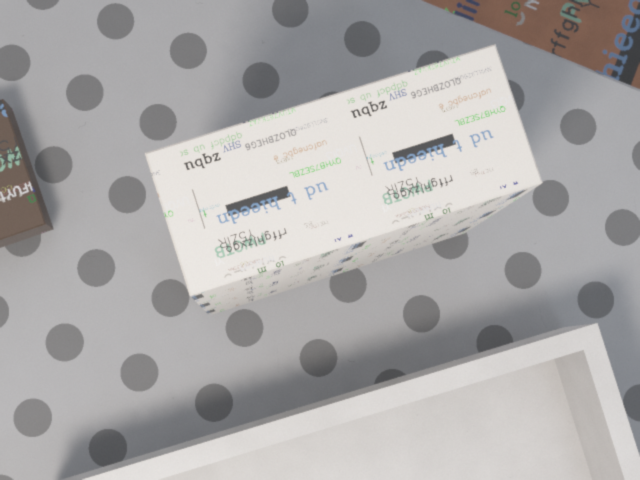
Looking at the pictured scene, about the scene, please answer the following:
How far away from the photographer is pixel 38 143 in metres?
0.729

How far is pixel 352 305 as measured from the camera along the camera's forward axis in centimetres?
72.9

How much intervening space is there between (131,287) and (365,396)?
159mm

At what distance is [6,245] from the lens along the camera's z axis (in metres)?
0.721

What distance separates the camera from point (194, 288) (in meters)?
0.519

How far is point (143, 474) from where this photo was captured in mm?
640

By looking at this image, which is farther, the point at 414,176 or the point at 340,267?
the point at 340,267

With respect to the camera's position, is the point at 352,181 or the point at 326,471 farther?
the point at 326,471

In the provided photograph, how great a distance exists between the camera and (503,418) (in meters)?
0.723

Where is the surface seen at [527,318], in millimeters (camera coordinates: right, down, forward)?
(119, 45, 733)

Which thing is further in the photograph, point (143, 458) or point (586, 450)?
point (586, 450)

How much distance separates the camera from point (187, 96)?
0.736 metres

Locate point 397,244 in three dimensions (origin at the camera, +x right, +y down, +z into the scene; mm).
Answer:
(38, 2, 632)

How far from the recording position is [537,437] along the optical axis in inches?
28.47

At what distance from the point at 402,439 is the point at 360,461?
0.027 meters

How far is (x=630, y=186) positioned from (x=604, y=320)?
80 millimetres

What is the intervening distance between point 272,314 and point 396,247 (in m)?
0.105
